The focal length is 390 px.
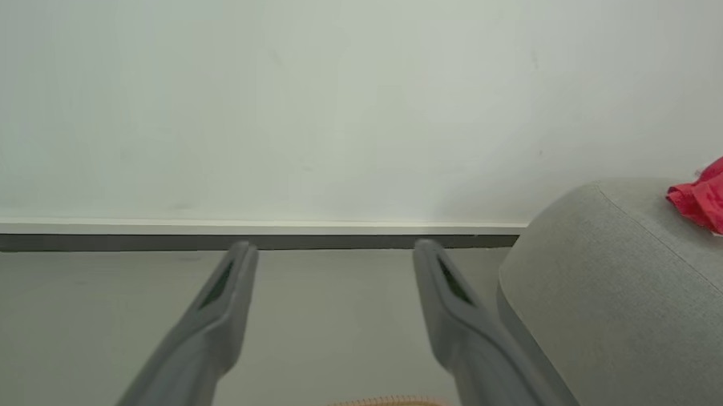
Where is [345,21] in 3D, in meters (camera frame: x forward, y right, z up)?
(0.547, -0.023, 0.250)

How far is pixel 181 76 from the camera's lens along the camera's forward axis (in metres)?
0.518

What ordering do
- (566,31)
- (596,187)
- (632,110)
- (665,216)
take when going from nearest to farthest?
(665,216) < (596,187) < (566,31) < (632,110)

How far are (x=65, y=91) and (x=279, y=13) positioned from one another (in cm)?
30.0

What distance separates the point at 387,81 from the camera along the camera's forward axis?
619 millimetres

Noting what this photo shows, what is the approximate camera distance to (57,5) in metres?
0.425

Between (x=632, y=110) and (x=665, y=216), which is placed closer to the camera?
(x=665, y=216)

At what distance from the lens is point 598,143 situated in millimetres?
846

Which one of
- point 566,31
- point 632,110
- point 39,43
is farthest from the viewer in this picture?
point 632,110

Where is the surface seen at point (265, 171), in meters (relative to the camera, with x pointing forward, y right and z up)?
(0.646, -0.160, 0.051)

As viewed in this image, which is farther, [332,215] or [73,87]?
[332,215]

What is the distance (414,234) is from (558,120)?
1.136 feet

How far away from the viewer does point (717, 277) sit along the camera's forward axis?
1.422 feet

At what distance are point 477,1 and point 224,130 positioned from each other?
414mm

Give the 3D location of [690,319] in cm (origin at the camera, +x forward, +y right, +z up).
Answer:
(42.5, 35.1, -12.4)

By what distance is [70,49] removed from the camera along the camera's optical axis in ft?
1.492

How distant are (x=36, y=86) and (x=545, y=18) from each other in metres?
0.736

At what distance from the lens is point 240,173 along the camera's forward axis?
24.93 inches

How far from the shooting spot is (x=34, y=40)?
43.6 centimetres

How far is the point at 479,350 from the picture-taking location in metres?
0.072

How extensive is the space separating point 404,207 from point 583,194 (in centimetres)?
31.6

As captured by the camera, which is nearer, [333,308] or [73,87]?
[73,87]

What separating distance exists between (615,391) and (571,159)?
50.9 centimetres
